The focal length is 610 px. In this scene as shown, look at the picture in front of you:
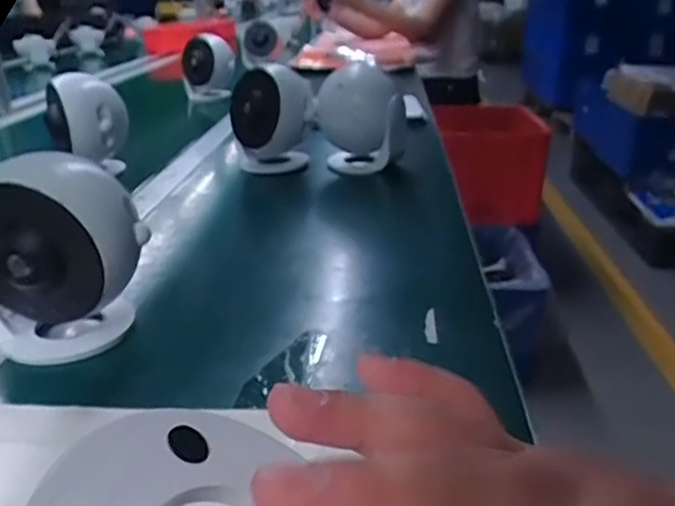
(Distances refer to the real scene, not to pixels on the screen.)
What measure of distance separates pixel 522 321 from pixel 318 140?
923 mm

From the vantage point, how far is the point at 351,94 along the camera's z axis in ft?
2.425

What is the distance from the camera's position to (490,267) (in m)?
1.682

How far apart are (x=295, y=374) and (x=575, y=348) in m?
1.372

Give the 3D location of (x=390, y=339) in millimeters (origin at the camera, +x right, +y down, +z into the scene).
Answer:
(38, 62, 437)

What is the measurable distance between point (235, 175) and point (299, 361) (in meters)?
0.430

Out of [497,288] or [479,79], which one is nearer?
[497,288]

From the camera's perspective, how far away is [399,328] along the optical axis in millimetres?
444

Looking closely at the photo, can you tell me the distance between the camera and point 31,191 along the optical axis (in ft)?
1.245

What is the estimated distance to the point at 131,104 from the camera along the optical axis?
1.925 m

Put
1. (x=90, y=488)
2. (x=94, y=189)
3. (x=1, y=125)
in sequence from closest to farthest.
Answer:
(x=90, y=488), (x=94, y=189), (x=1, y=125)

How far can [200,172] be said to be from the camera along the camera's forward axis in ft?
2.494

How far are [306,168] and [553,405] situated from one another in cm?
120.4

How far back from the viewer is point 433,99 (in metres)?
2.302

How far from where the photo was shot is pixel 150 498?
129 millimetres

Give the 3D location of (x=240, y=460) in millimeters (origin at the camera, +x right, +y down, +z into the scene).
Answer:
(-24, 51, 150)

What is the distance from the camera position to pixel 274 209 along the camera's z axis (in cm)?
81.5

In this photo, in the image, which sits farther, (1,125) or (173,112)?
(173,112)

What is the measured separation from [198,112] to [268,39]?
1.236 feet

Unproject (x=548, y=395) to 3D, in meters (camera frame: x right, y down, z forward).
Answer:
(0.574, 0.386, 1.667)

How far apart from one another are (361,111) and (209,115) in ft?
2.122

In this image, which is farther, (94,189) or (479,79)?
(479,79)

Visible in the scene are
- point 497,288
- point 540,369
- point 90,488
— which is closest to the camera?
point 90,488
